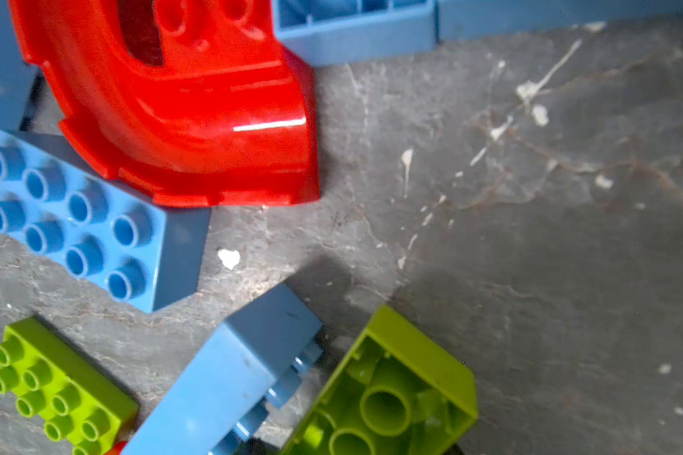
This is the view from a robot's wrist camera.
Quick one: is the lime green brick @ [62, 392] under 2.7 in wide? Return JSON.
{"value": true}
which is deeper the blue brick @ [127, 243] or the lime green brick @ [62, 392]
Return JSON.
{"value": "lime green brick"}
How far do you reckon the blue brick @ [127, 243] is from the lime green brick @ [62, 392] (inches)? Return JSON.
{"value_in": 3.4}
